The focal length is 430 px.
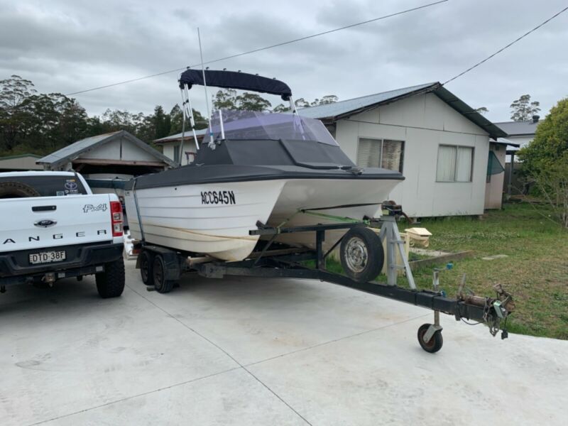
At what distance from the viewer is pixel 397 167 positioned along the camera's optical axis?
11773mm

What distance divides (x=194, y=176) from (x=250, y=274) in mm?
1258

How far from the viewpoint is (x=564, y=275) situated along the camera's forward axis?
21.2ft

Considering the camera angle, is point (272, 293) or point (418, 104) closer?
point (272, 293)

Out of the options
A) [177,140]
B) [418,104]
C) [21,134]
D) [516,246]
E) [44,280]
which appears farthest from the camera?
[21,134]

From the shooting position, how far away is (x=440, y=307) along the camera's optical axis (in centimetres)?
346

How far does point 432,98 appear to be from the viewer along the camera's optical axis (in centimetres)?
1223

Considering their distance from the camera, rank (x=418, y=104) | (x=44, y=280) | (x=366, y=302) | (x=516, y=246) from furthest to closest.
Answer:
(x=418, y=104) → (x=516, y=246) → (x=366, y=302) → (x=44, y=280)

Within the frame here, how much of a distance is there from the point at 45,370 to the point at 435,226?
1035 centimetres

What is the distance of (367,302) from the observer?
5.34 meters

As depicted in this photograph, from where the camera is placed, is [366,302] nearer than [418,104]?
Yes

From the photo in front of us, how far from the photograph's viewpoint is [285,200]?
4383 mm

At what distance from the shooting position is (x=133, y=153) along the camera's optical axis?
12.8 meters

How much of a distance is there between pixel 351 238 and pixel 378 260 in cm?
34

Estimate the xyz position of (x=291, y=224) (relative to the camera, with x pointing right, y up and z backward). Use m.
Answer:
(0.09, -0.14, -5.23)

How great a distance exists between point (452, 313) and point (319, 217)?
1.91 m

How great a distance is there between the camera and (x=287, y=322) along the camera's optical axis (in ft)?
14.9

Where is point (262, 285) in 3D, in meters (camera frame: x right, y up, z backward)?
(-0.31, -1.03, -6.04)

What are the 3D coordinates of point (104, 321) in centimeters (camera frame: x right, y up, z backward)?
(-190, -115, -450)

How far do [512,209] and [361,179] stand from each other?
50.9ft

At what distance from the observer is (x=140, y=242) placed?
627cm

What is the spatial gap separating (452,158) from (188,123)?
9.82 metres

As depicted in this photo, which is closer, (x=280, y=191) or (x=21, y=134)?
(x=280, y=191)
